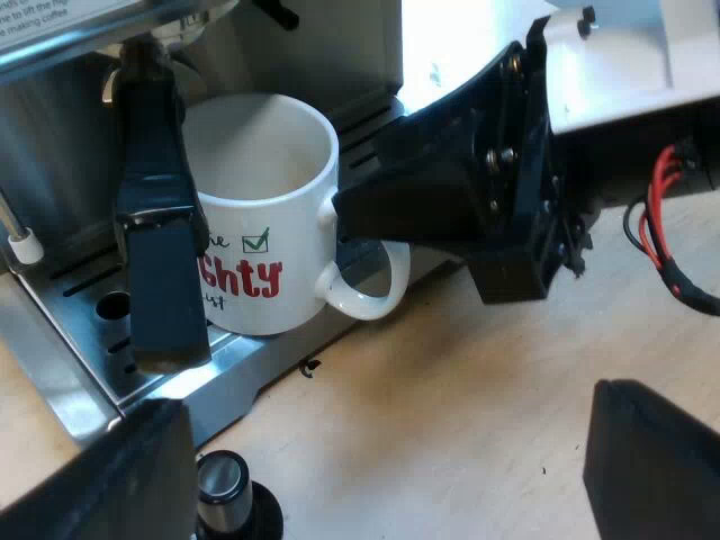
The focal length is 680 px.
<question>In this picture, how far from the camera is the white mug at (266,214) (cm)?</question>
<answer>28.5 centimetres.</answer>
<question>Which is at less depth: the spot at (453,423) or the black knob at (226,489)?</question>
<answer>The black knob at (226,489).</answer>
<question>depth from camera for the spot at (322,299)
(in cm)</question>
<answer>35.6 centimetres.</answer>
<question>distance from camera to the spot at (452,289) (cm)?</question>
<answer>45.7 centimetres.</answer>
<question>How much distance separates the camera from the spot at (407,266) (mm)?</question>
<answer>319 millimetres.</answer>
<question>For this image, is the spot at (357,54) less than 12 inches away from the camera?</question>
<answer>No.</answer>
